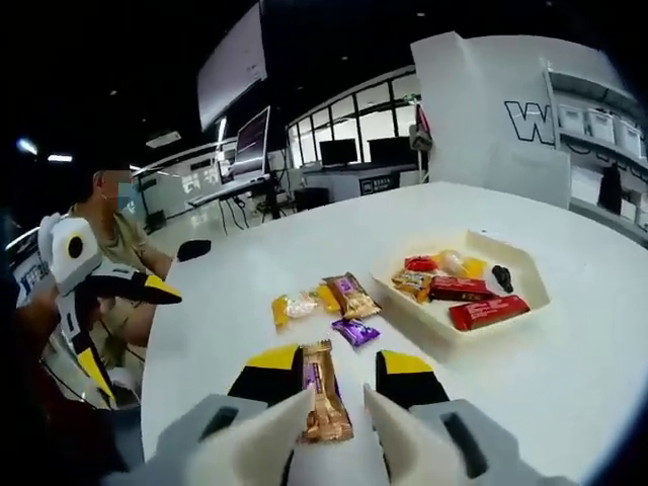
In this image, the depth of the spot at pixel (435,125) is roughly 195.6 cm.
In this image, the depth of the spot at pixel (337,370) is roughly 15.7 cm.
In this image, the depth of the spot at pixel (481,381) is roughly 11.5 cm.
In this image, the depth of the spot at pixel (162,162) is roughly 408.9 cm.
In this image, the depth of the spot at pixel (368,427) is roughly 10.6 cm.
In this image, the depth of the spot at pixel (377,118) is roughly 321.0 cm.
